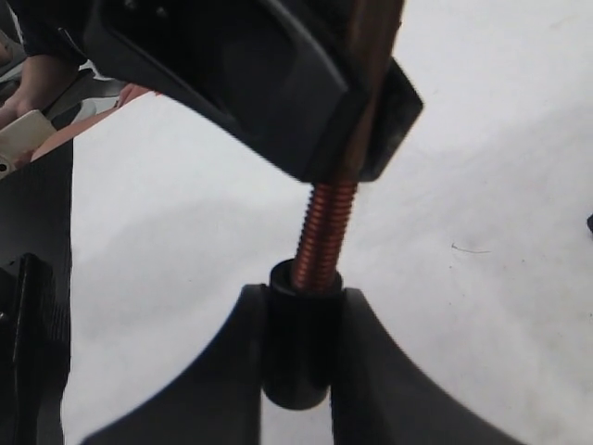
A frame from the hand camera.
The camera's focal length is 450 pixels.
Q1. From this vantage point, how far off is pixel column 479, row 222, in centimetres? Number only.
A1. 27.1

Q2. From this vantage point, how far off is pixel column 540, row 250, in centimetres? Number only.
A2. 24.5

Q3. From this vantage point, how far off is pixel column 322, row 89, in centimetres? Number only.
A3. 7.6

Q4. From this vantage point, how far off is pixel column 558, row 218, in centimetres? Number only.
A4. 25.2

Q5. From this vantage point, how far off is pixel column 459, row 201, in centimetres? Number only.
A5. 28.7

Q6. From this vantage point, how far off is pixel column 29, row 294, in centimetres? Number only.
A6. 38.2

